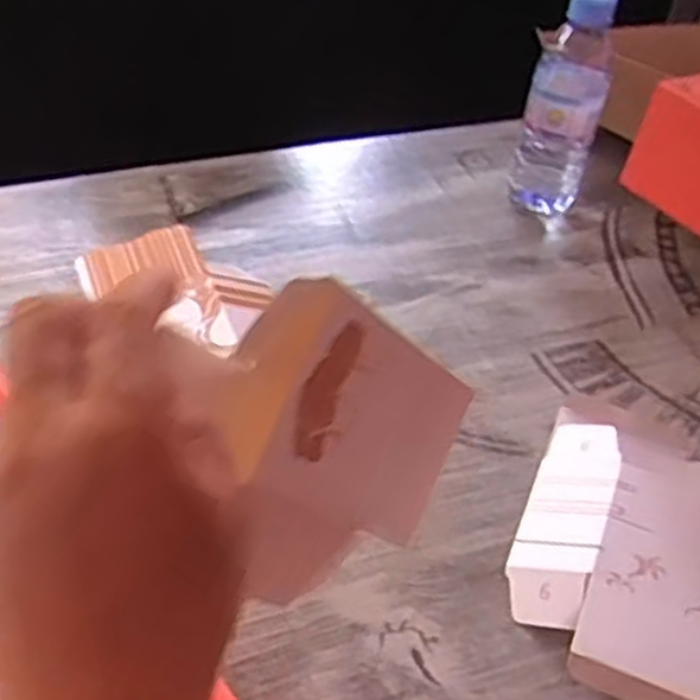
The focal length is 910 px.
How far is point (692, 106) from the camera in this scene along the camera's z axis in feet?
1.768

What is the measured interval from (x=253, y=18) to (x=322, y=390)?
34.51 inches

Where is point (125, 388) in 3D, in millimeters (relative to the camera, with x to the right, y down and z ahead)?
(-62, 11, 250)

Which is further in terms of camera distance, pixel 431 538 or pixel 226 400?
pixel 431 538

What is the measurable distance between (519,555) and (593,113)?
36.1 centimetres

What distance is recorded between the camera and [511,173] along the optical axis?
0.776m

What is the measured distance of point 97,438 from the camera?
0.245 meters

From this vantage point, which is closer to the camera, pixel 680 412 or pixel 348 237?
pixel 680 412

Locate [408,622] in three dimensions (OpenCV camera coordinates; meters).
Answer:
(0.032, 0.148, 0.499)

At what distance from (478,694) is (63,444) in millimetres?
311

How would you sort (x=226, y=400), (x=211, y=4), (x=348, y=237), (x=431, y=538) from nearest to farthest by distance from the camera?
(x=226, y=400) < (x=431, y=538) < (x=348, y=237) < (x=211, y=4)

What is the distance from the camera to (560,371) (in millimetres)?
640

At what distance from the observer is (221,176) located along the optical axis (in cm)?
78.2

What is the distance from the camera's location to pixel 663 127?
54.7 cm

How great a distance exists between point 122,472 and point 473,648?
30.4 centimetres

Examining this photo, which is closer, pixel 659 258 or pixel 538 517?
pixel 538 517

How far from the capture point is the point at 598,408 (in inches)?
23.78

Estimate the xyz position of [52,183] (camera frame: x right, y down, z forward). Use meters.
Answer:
(-0.246, -0.138, 0.751)

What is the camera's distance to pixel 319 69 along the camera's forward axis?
121.9cm

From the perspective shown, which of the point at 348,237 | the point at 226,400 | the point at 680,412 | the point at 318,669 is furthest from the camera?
the point at 348,237

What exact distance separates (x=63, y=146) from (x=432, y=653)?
1071 mm

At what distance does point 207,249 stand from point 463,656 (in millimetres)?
366

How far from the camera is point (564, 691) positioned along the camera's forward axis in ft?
1.563
